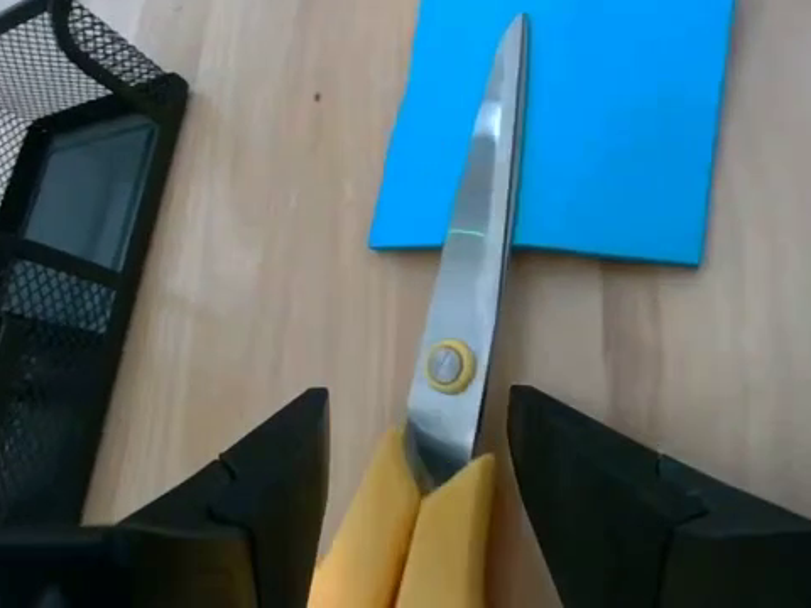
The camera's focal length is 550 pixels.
What would it take, sideways and vertically, for the arm to point at the yellow-handled scissors near (x=402, y=559)?
(a) left: 0.003m / down: 0.024m (b) left: 0.003m / up: 0.024m
a
